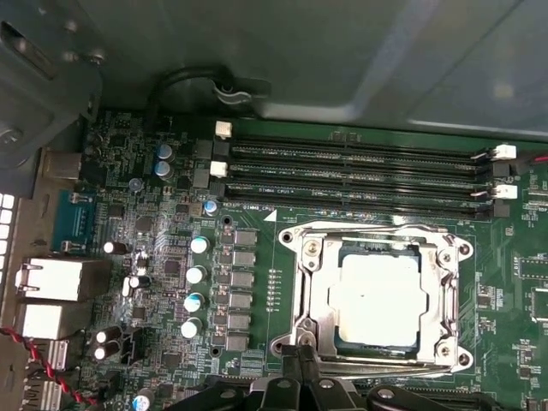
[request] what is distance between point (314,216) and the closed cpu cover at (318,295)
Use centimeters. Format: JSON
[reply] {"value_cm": 4.1}
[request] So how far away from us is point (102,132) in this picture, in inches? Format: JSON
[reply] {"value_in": 7.2}
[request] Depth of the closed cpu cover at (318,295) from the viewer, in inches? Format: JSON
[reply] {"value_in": 6.6}
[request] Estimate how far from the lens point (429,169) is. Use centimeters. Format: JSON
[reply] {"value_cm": 18.2}
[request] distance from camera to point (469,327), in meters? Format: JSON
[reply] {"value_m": 0.174}
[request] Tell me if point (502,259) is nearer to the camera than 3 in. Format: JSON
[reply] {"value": false}
